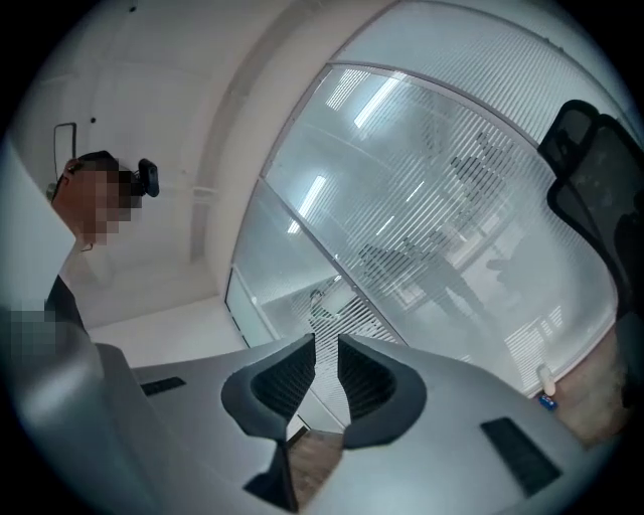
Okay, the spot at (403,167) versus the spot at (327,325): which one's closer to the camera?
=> spot at (403,167)
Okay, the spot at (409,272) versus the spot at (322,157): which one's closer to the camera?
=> spot at (409,272)
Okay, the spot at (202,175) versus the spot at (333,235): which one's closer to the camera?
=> spot at (333,235)
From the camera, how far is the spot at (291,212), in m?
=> 0.881
